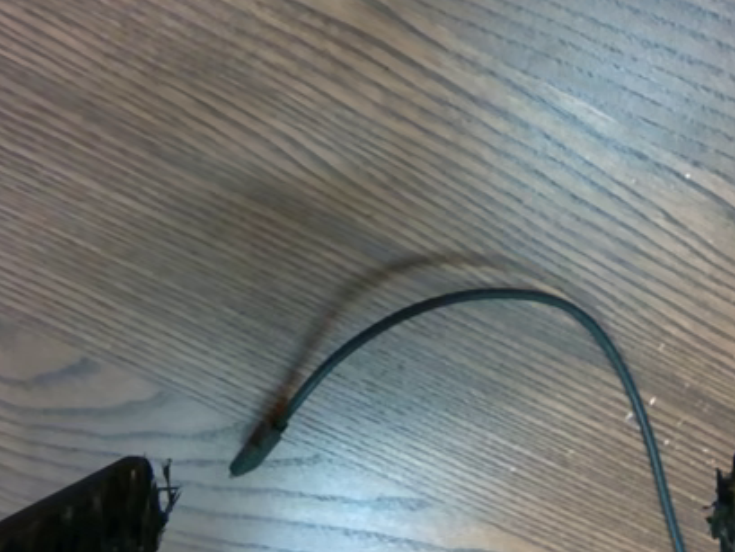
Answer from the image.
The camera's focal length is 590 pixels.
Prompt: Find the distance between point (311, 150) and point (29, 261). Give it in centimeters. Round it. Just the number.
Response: 11

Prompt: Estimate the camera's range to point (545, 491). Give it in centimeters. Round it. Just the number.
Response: 23

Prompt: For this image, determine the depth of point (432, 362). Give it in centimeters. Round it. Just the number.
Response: 22

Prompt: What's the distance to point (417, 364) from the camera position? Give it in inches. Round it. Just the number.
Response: 9

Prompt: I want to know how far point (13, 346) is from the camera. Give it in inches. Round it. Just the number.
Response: 9

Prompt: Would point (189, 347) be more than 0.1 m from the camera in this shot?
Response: yes

